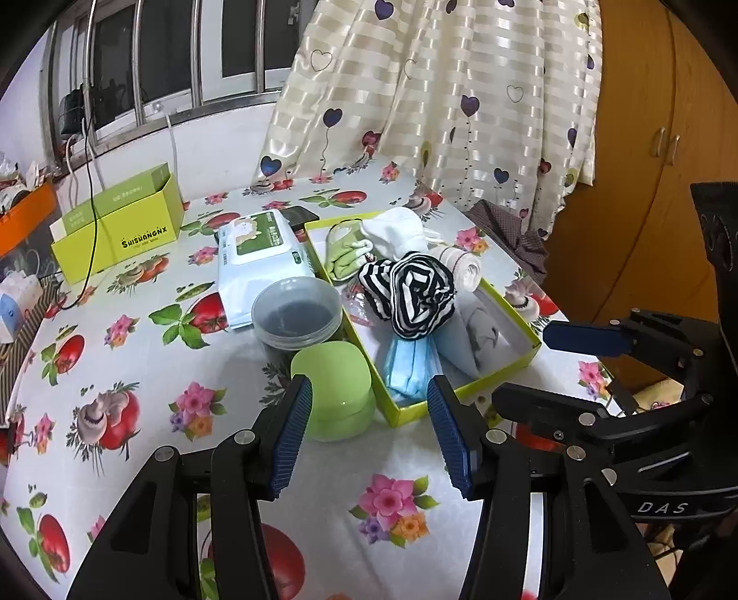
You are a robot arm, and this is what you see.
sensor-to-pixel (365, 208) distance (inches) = 19.1
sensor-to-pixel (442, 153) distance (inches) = 23.0
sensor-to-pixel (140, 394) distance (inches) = 7.8
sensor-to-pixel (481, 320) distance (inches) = 8.5
